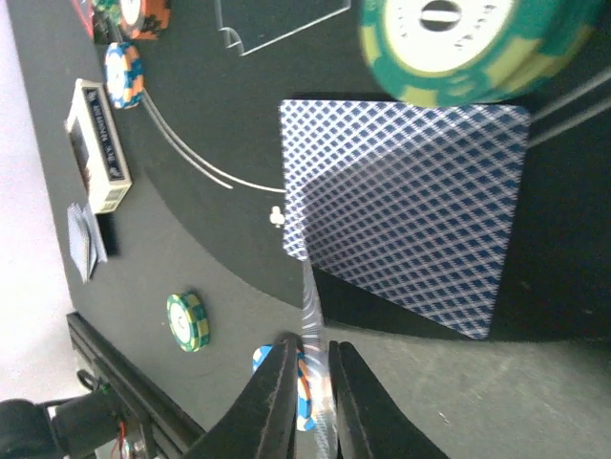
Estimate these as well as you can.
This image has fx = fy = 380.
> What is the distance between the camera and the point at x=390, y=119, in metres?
About 0.110 metres
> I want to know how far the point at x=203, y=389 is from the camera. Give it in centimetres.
About 26.7 centimetres
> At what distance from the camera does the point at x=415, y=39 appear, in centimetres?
About 7.6 centimetres
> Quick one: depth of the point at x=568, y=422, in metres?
About 0.093 metres
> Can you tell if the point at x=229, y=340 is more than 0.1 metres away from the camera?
Yep
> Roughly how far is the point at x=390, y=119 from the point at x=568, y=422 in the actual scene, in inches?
About 3.6 inches
